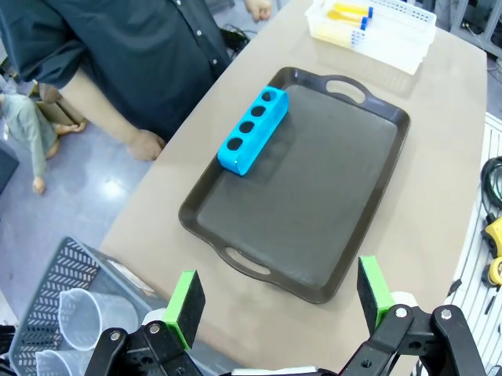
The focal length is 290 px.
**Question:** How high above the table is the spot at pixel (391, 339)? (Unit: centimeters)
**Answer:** Approximately 36.4cm

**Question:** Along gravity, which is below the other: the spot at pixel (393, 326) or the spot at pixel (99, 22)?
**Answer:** The spot at pixel (99, 22)

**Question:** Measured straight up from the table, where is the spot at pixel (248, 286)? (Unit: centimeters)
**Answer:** Approximately 0.0cm

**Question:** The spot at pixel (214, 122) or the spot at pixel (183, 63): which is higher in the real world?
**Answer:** The spot at pixel (183, 63)

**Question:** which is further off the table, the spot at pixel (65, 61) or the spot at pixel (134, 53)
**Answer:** The spot at pixel (65, 61)

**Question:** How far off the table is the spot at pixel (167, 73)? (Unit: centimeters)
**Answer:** Approximately 4.1cm

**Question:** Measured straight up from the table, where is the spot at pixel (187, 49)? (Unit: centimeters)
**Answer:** Approximately 5.8cm

